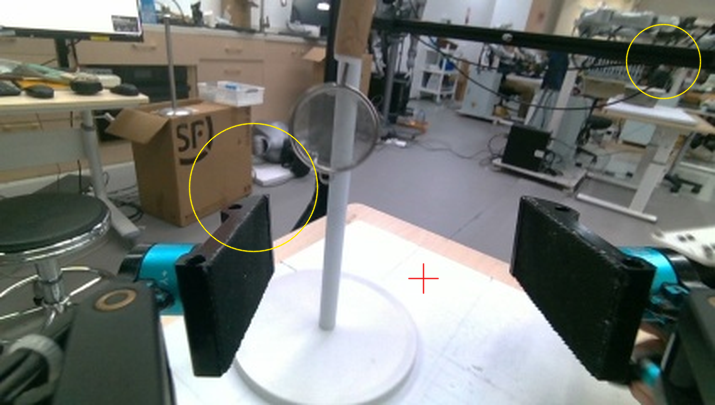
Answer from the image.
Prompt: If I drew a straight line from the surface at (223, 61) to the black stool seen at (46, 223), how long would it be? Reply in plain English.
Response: The direct distance between the surface at (223, 61) and the black stool seen at (46, 223) works out to 2.03m.

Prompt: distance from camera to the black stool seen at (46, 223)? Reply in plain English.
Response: The camera sees the black stool seen at (46, 223) at a depth of 0.92m.

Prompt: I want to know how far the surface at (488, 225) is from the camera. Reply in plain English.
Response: The depth of the surface at (488, 225) is 2.14m.

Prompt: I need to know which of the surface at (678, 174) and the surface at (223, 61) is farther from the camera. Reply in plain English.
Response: Looking at the surface at (678, 174) and the surface at (223, 61), the one further back is the surface at (678, 174).

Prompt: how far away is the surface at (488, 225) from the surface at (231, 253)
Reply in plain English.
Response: Measured point to point, the surface at (231, 253) and the surface at (488, 225) are 2.21m apart.

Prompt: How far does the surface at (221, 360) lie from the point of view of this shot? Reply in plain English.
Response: Along the camera's viewing axis, the surface at (221, 360) is 0.07m out.

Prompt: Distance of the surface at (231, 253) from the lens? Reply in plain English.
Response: In camera coordinates, the surface at (231, 253) has a depth of 0.08m.

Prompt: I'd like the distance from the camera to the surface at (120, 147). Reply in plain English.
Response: In camera coordinates, the surface at (120, 147) has a depth of 2.33m.

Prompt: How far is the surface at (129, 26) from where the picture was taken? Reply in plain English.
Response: The surface at (129, 26) appears at a camera distance of 1.54m.

